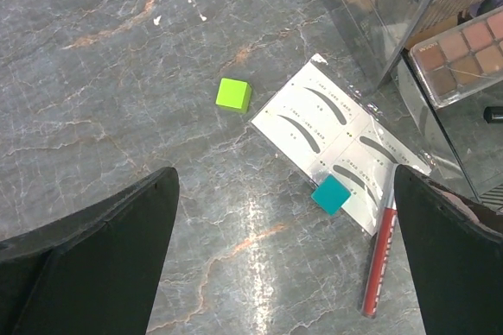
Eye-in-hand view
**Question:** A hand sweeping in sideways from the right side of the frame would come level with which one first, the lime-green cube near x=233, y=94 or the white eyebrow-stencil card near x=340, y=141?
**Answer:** The white eyebrow-stencil card

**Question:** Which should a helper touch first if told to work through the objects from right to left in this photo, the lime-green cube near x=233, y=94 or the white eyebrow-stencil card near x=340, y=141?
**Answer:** The white eyebrow-stencil card

